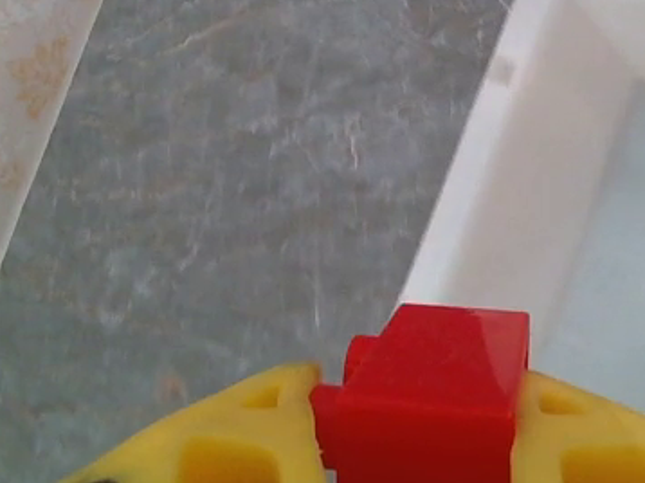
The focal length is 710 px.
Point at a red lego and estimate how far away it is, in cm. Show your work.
Position in the image: (429, 438)
Edges: (319, 442), (512, 442)
Apparent size = 512 - 319 = 193 px
Actual size ≈ 2.0 cm
Distance from the camera = focal length * actual size / apparent size = 710 * 2.0 / 193 = 7.4 cm
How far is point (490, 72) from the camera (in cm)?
17.7
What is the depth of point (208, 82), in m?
0.355
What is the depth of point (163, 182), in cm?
35.3
